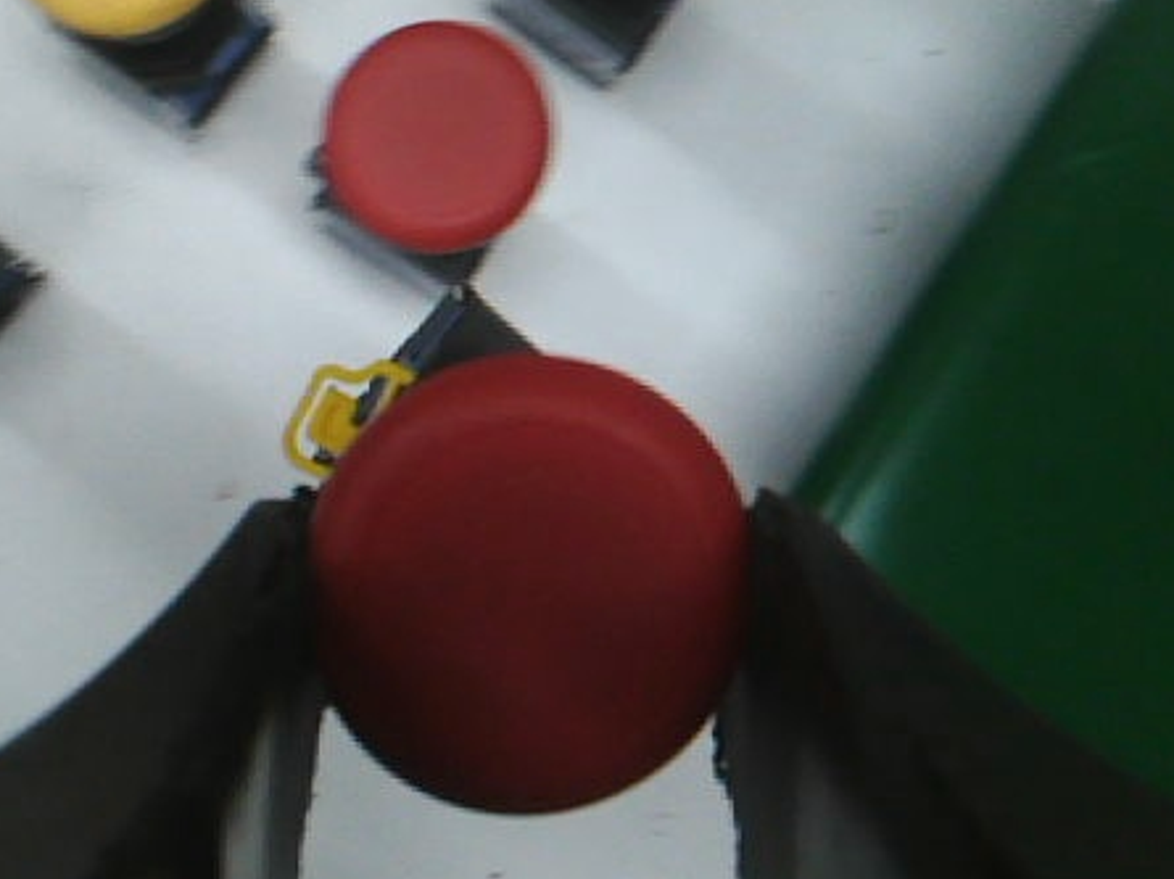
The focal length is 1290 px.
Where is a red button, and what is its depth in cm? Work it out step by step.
Pixel: (531, 531)
Opposite edges: (528, 355), (528, 811)
Apparent size = 811 − 355 = 456 px
Physical size ≈ 4.0 cm
Distance from the camera = focal length × physical size ÷ apparent size = 1290 × 4.0 ÷ 456 = 11.3 cm
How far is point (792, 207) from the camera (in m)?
0.294
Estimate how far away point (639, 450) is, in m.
0.114
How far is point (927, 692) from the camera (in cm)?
8.6
